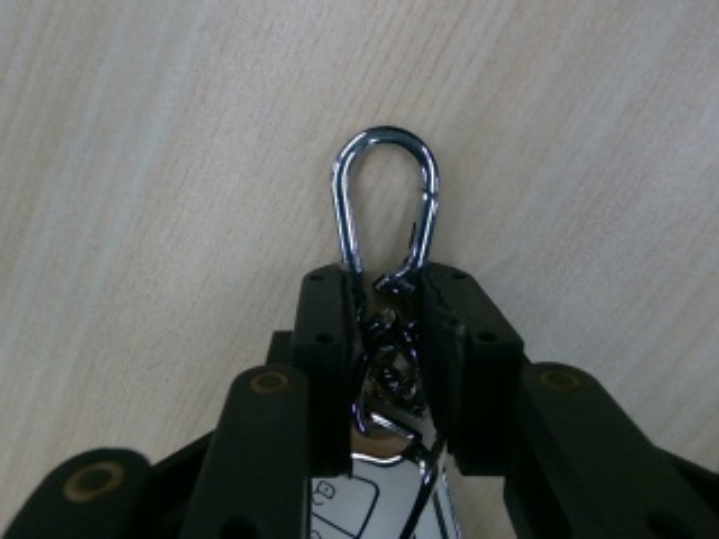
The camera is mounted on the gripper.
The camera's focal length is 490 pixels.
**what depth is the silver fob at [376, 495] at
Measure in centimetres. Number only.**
9.5

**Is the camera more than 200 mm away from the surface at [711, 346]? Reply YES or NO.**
NO

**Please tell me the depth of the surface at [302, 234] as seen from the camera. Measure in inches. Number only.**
4.2

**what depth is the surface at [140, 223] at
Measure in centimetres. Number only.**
10.8

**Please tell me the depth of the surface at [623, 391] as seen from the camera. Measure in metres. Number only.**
0.115

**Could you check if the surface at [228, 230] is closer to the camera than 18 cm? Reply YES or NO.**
YES

